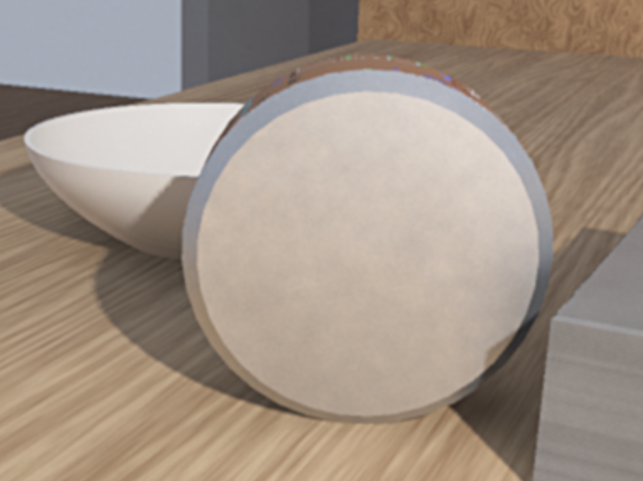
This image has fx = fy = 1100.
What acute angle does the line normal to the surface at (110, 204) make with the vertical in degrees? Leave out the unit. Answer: 55
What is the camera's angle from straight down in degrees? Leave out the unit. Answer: 73
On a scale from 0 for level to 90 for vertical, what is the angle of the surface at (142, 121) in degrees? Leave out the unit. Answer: 69
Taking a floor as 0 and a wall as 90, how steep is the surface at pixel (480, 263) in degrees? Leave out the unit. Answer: 90
